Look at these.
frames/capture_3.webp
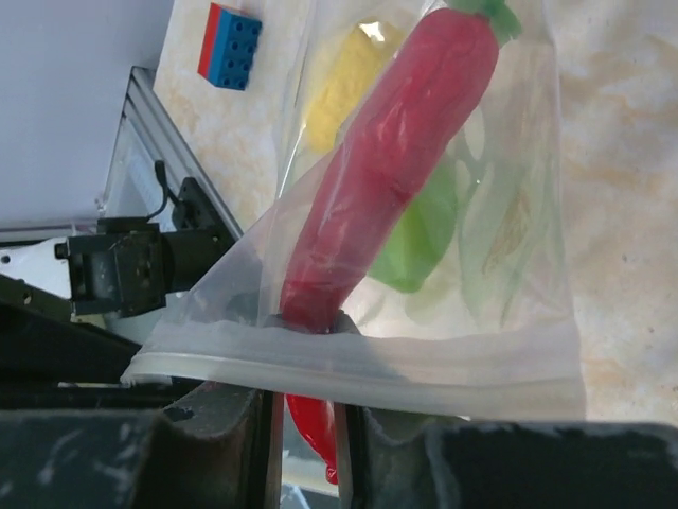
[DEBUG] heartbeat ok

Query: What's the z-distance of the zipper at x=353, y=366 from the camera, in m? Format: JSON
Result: {"result_m": 0.10}
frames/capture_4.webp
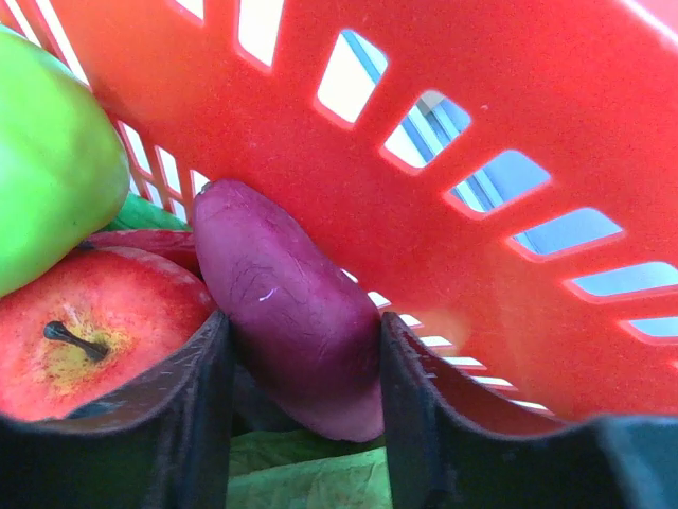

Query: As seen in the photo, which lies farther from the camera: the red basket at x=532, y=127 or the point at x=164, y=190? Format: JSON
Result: {"result": "point at x=164, y=190"}
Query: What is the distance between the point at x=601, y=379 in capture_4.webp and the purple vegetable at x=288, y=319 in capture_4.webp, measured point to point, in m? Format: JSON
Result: {"result_m": 0.08}
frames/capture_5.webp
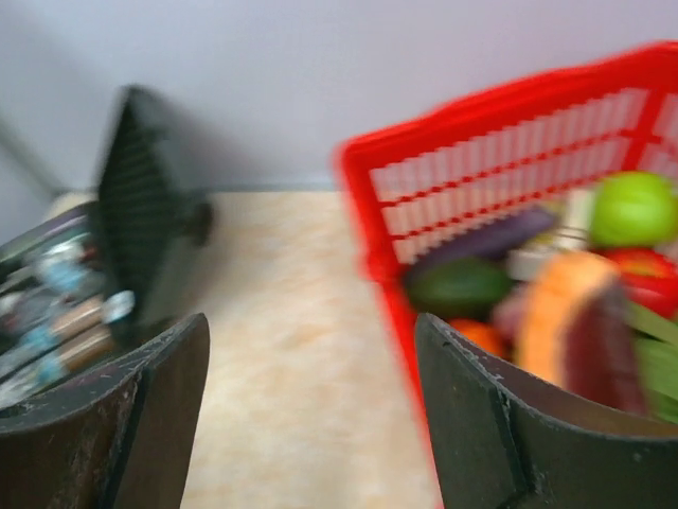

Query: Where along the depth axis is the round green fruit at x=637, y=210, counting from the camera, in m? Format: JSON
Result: {"result_m": 0.41}
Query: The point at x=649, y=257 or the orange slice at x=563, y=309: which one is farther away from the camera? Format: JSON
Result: {"result": "point at x=649, y=257"}
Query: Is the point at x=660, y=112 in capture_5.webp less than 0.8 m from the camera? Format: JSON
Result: {"result": true}
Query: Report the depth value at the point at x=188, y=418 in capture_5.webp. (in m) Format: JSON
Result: {"result_m": 0.12}
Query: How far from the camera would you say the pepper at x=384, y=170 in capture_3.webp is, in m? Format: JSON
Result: {"result_m": 0.12}
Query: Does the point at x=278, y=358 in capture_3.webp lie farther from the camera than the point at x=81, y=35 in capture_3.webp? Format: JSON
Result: {"result": false}
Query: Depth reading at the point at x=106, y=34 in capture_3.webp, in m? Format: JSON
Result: {"result_m": 0.56}
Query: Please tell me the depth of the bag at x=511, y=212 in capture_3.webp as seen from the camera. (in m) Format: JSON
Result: {"result_m": 0.26}
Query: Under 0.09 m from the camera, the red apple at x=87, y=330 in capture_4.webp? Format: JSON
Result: {"result": false}
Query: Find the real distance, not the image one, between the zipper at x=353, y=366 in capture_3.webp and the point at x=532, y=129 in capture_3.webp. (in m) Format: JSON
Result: {"result_m": 0.20}
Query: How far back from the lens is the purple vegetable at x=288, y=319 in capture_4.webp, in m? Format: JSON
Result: {"result_m": 0.12}
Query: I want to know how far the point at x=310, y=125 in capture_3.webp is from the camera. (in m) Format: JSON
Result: {"result_m": 0.37}
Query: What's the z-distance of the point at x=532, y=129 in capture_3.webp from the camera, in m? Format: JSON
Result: {"result_m": 0.25}
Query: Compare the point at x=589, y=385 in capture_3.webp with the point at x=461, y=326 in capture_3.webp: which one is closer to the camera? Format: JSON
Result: {"result": "point at x=589, y=385 in capture_3.webp"}
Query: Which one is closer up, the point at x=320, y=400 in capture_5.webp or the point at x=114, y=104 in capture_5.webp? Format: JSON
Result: {"result": "point at x=320, y=400 in capture_5.webp"}
